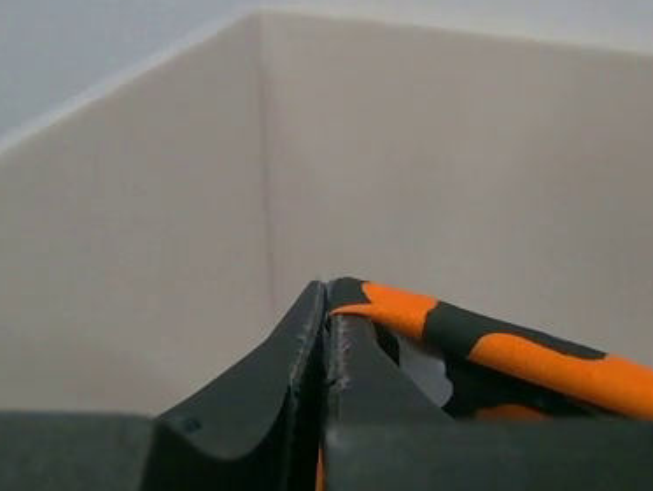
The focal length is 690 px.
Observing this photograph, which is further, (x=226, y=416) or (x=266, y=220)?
(x=266, y=220)

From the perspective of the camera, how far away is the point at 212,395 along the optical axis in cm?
8.9

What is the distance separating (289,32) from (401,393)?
49.9cm

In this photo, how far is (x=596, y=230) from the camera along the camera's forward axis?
1.723 ft

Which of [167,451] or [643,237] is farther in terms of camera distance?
[643,237]

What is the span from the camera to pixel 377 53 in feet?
1.74

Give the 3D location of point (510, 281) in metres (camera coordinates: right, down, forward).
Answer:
(0.156, 0.030, 0.578)

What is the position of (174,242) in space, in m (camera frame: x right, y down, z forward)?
(-0.111, -0.002, 0.509)

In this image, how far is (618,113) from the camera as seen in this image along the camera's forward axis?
47.3 cm

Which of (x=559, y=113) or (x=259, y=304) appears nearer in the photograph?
(x=559, y=113)

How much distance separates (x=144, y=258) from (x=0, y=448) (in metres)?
0.45

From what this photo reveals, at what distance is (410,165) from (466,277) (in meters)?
0.11

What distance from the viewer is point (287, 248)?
0.66 meters

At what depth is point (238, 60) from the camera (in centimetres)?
54.1

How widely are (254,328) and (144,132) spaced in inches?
11.07

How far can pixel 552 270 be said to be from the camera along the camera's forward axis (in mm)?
557

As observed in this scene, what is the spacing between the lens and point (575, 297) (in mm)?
558

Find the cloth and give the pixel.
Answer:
[550,369]
